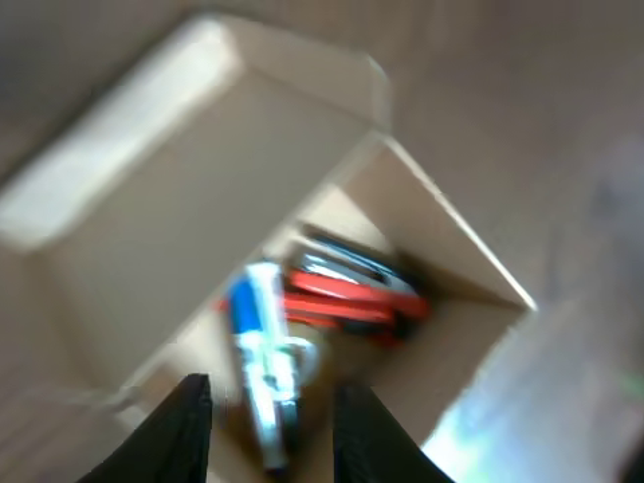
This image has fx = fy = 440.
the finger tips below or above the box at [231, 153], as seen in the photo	Below.
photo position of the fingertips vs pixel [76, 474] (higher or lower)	Higher.
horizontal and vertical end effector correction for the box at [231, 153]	Left 21 millimetres, then up 3 millimetres.
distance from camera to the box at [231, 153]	267 millimetres.
